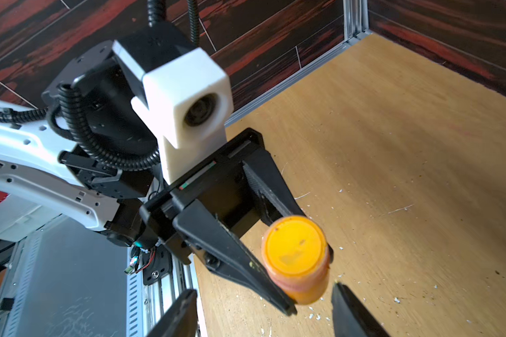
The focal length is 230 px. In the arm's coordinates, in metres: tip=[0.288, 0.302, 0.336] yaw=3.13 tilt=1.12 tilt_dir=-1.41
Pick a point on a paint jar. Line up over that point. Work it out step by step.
Paint jar: at (298, 284)
Spot straight below the gripper: (283, 310)
Error right in the picture ≈ 0.013 m
Error up in the picture ≈ 0.008 m
Picture right, in the arm's axes = (cos(yaw), sin(yaw)) = (cos(3.13), sin(3.13)) = (-1.000, 0.012)
Picture up, in the arm's axes = (-sin(yaw), cos(yaw)) = (-0.012, -1.000)
Move = error right · picture right + error up · picture up = 0.013 · (-1.000, 0.012) + 0.008 · (-0.012, -1.000) = (-0.013, -0.008) m
New position = tip + move = (0.288, 0.302) + (-0.013, -0.008) = (0.275, 0.294) m
Distance to move = √((-0.013)² + (-0.008)²) = 0.015 m
Lined up before moving (within 0.02 m)? 0.015 < 0.02, so yes
